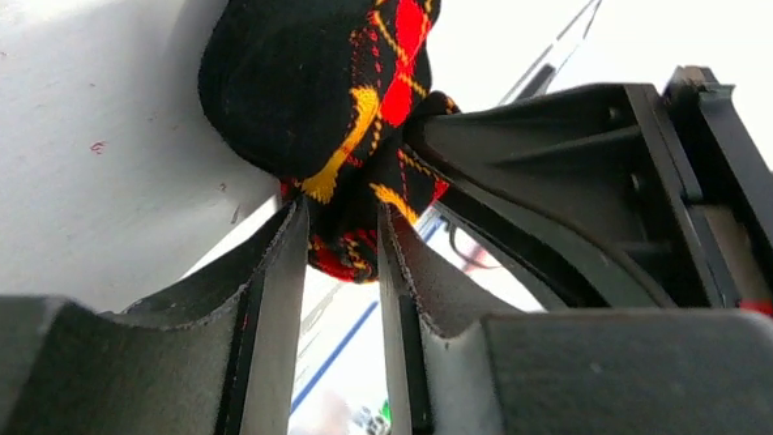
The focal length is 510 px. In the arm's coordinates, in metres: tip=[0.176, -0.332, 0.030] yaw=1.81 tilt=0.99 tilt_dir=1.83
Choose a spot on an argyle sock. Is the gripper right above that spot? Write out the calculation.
Argyle sock: at (316, 71)
Where the gripper would land: (323, 199)
Error right in the image ~ 0.002 m
Error up in the image ~ 0.049 m
Image right, in the arm's axes = (cos(yaw), sin(yaw)) = (cos(1.81), sin(1.81)) = (-0.237, 0.972)
Image up, in the arm's axes = (-sin(yaw), cos(yaw)) = (-0.972, -0.237)
Move = error right * image right + error up * image up = 0.002 * (-0.237, 0.972) + 0.049 * (-0.972, -0.237) = (-0.048, -0.010) m
Goal = tip + move = (0.176, -0.332) + (-0.048, -0.010) = (0.128, -0.342) m
Distance to move = sqrt((-0.048)**2 + (-0.010)**2) = 0.049 m
Lined up (within 0.02 m)? 0.049 >= 0.02, so no
